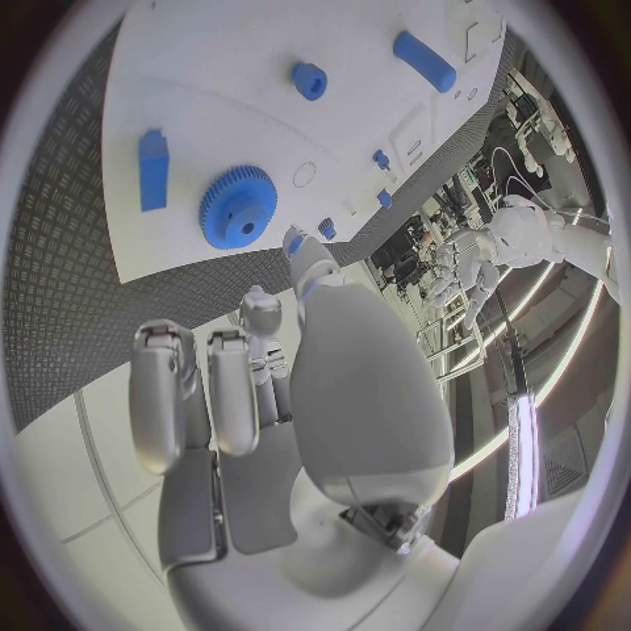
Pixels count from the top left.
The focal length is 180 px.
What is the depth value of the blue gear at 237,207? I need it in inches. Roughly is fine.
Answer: 4 inches.
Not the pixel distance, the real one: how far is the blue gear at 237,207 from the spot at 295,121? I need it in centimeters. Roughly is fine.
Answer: 6 centimeters.
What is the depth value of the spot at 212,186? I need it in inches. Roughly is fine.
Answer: 4 inches.
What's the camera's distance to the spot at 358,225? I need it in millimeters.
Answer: 333 millimeters.
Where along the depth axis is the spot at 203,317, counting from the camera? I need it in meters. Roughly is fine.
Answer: 0.23 meters.
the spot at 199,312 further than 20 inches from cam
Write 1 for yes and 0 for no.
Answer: 0
